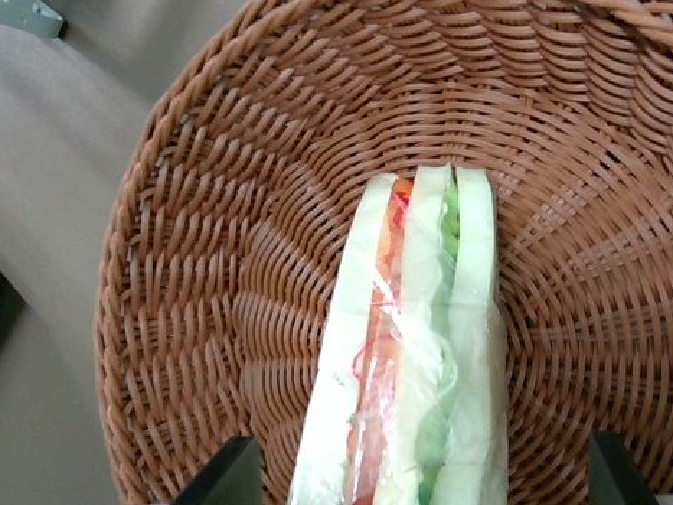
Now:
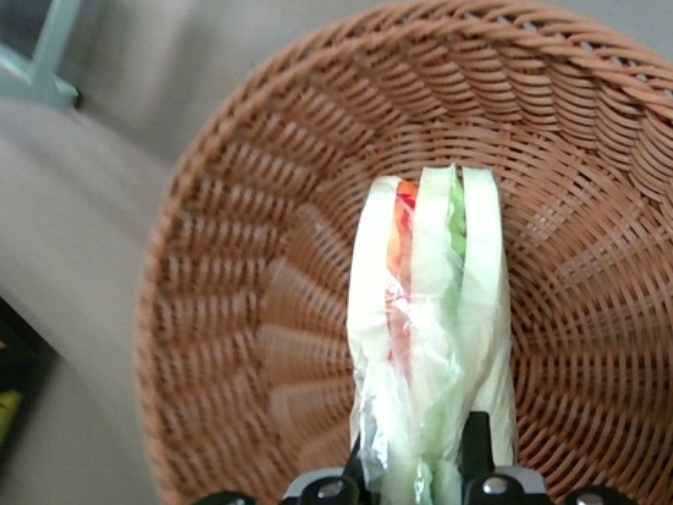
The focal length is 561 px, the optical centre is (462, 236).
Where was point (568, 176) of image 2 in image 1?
[594, 155]
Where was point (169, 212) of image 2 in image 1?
[143, 157]
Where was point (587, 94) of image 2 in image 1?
[627, 59]
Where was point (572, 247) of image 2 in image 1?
[591, 236]
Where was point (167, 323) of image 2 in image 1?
[134, 280]
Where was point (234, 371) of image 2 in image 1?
[205, 339]
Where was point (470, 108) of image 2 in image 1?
[489, 69]
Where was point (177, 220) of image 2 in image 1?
[152, 166]
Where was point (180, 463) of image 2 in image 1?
[137, 435]
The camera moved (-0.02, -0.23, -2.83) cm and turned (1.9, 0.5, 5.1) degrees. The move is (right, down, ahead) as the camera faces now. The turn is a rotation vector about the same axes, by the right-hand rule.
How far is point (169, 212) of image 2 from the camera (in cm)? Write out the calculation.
Match in image 1: (143, 157)
Lens distortion: small
Without the rotation = (143, 157) rotated by (-1.9, -0.5, -5.1) degrees = (133, 204)
Parallax in x = 133 - 169 = -36 px
Pixels from centre = 133 - 462 = -329 px
Depth = (focal length · move right - pixels from centre · move ahead) / parallax = (561 · (-0.02) - (-329) · (-2.83)) / (-36) = (-11.22 - 931.07) / (-36) = -942.29 / (-36) = 26.2 cm
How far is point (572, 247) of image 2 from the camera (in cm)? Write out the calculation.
Match in image 1: (591, 236)
Lens distortion: small
Without the rotation = (591, 236) rotated by (-1.9, -0.5, -5.1) degrees = (586, 243)
Parallax in x = 586 - 572 = 14 px
Pixels from centre = 586 - 462 = 124 px
Depth = (focal length · move right - pixels from centre · move ahead) / parallax = (561 · (-0.02) - 124 · (-2.83)) / 14 = (-11.22 - (-350.92)) / 14 = 339.7 / 14 = 24.3 cm
